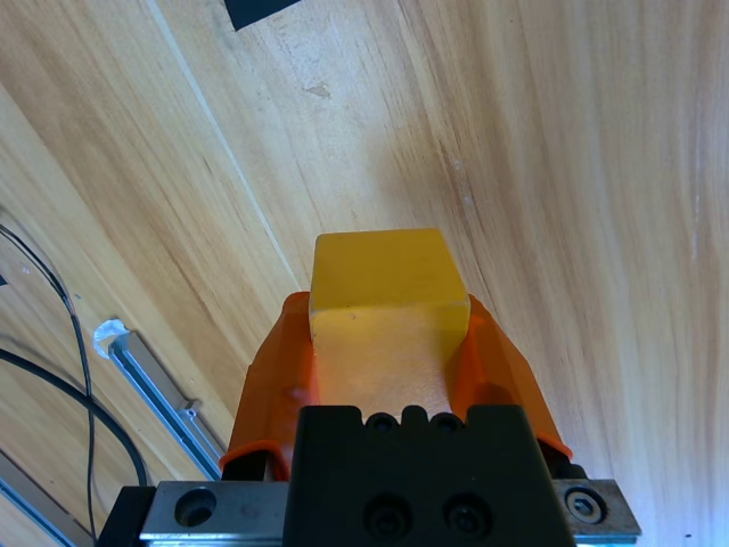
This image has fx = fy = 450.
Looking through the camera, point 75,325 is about 284 millimetres away.
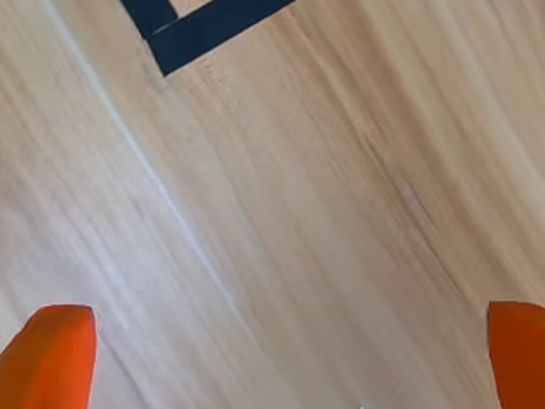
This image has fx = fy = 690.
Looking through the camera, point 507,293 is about 335 millimetres away.
